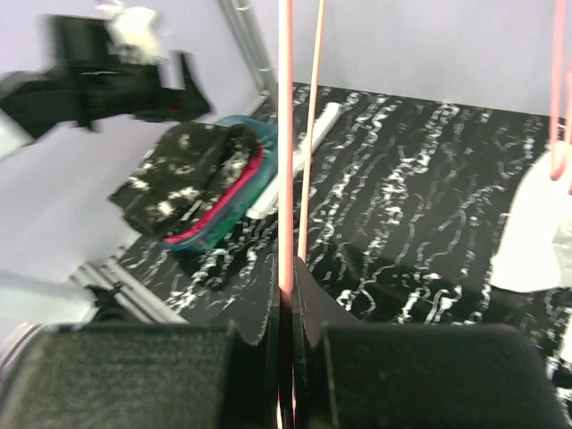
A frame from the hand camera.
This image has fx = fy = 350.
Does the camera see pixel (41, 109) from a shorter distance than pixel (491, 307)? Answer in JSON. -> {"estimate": true}
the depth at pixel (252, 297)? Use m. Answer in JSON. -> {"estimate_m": 0.098}
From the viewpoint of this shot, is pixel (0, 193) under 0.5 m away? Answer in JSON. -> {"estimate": false}
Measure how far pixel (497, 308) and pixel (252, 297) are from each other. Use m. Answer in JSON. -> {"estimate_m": 0.531}
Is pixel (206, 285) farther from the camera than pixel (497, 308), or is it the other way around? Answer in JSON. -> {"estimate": "pixel (206, 285)"}
